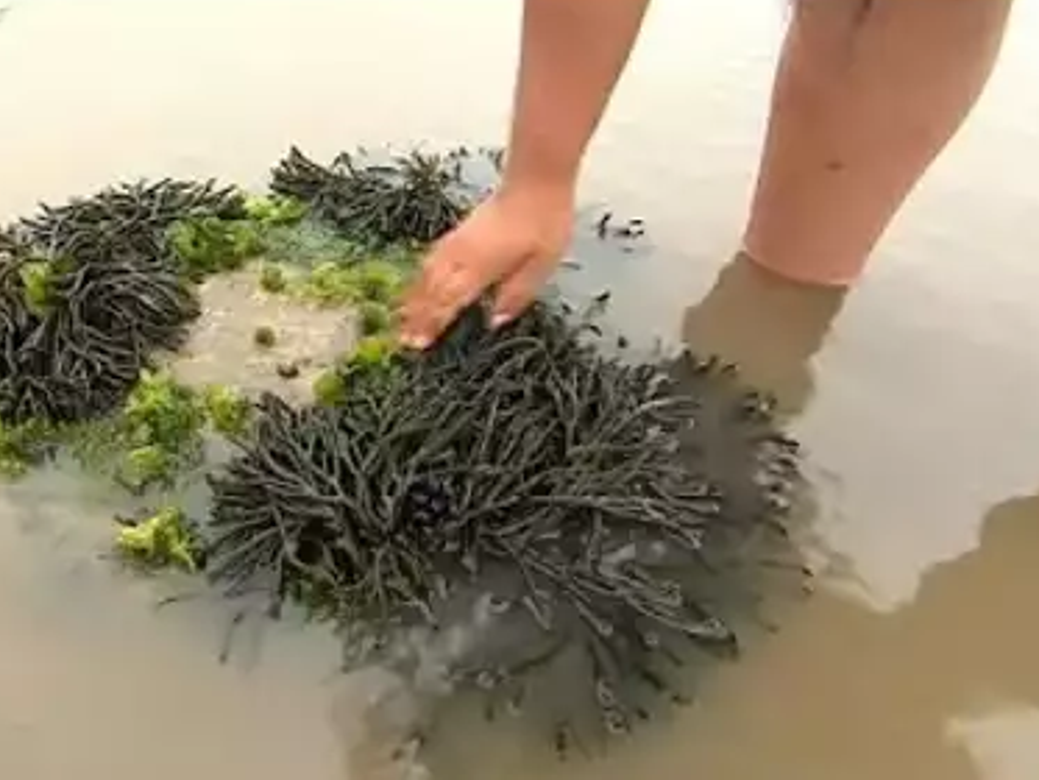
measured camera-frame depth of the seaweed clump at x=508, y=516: 214 centimeters
